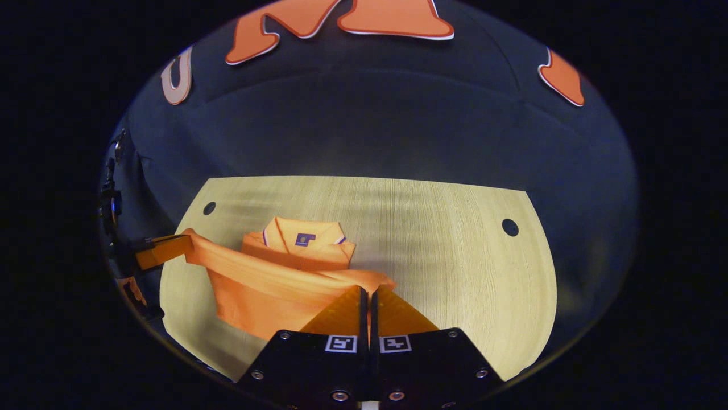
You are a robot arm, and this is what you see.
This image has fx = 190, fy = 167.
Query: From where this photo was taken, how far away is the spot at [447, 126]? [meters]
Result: 0.280 meters
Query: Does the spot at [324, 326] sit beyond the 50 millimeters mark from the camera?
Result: Yep
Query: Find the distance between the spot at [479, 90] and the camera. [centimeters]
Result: 18.6 centimeters
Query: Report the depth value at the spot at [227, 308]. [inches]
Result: 8.8 inches
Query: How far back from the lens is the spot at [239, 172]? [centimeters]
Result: 47.7 centimeters
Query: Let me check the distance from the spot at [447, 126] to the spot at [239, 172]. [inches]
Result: 23.3 inches
